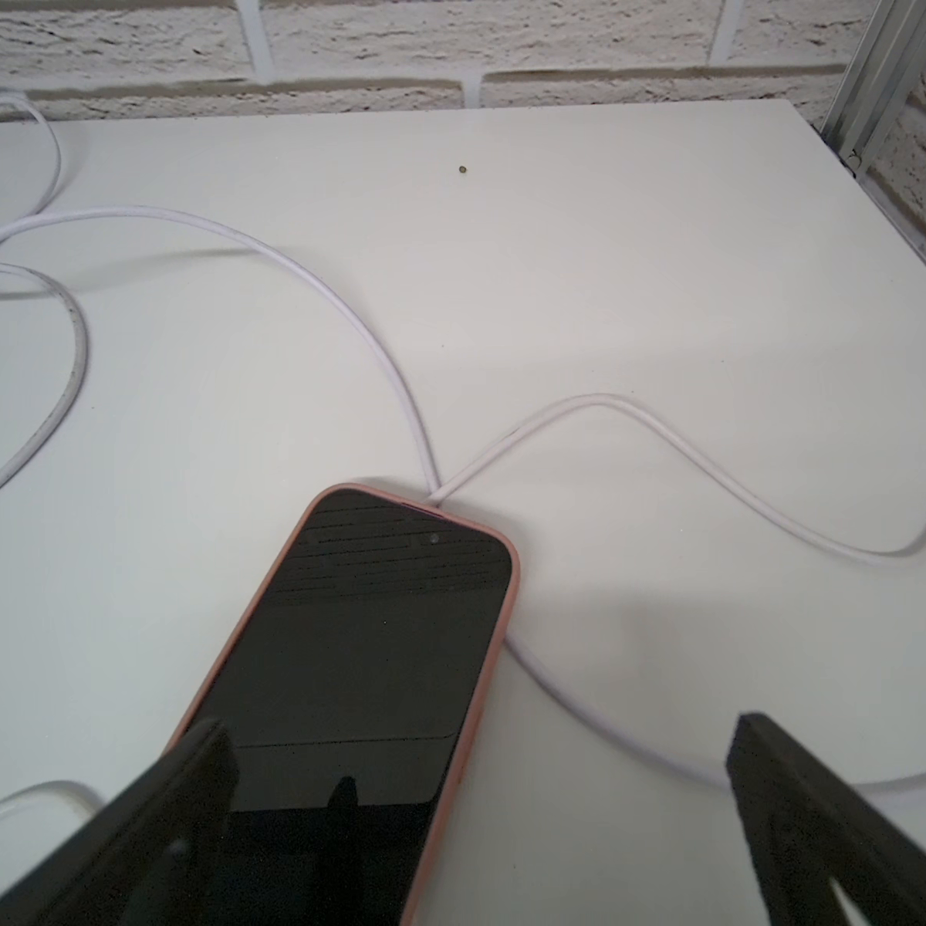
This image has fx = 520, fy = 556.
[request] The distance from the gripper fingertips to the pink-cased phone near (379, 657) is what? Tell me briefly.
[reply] 2.5 inches away.
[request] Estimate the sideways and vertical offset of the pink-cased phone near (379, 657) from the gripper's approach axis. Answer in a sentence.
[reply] Move 1.3 inches left and 1.1 inches down.
